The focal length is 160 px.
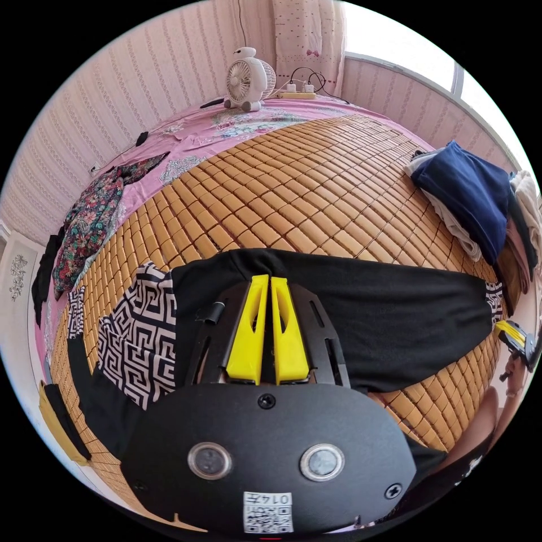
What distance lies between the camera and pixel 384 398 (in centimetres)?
10.3
